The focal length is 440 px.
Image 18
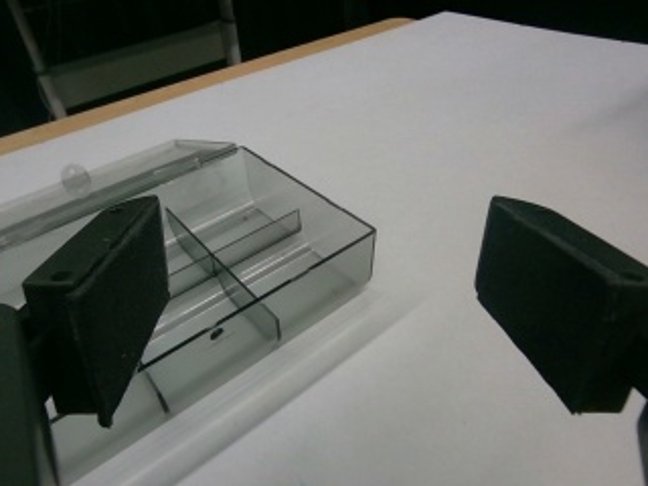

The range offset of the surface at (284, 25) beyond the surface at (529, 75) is 1487 millimeters.
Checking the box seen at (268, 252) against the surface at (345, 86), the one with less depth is the box seen at (268, 252).
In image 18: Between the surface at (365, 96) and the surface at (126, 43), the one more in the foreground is the surface at (365, 96).
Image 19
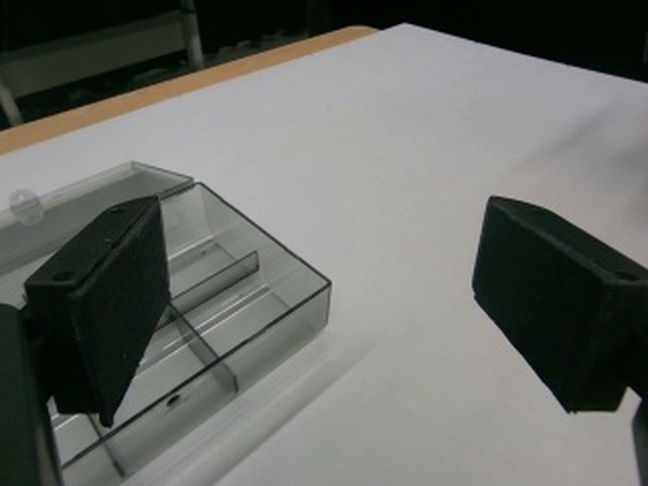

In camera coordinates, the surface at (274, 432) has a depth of 207 millimeters.
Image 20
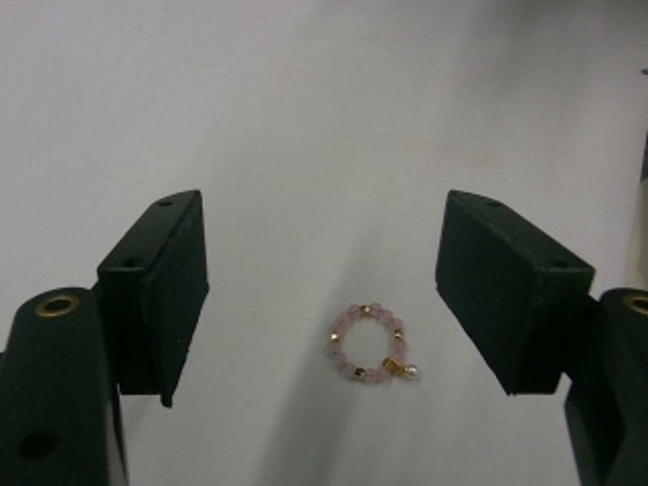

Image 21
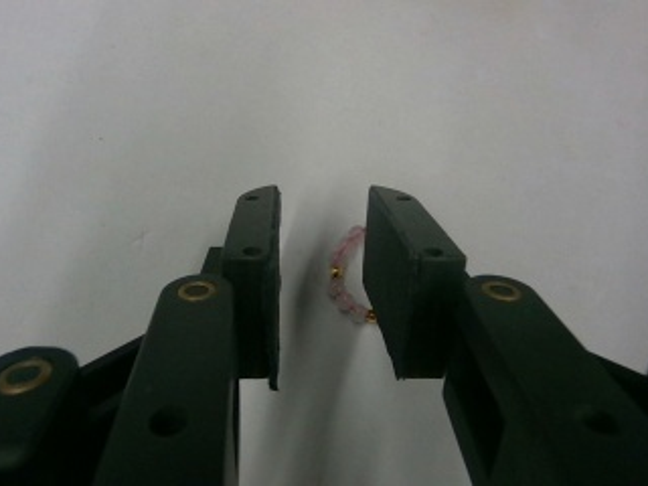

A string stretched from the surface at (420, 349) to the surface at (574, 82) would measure 107 millimeters.
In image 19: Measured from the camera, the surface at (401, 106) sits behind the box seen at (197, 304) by 231 millimeters.
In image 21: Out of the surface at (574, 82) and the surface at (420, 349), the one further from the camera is the surface at (574, 82).
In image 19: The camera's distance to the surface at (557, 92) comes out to 519 millimeters.
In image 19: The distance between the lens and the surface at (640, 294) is 75 millimeters.
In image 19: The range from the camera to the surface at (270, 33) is 2334 millimeters.
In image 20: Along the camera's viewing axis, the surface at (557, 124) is 205 millimeters out.
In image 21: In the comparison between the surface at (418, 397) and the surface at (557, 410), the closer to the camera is the surface at (557, 410).
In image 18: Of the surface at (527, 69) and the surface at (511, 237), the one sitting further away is the surface at (527, 69).
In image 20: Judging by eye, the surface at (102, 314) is 73 millimeters from the camera.
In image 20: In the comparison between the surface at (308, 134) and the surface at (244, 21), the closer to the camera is the surface at (308, 134).
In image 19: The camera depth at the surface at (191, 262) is 289 millimeters.
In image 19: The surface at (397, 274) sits 290 millimeters from the camera.
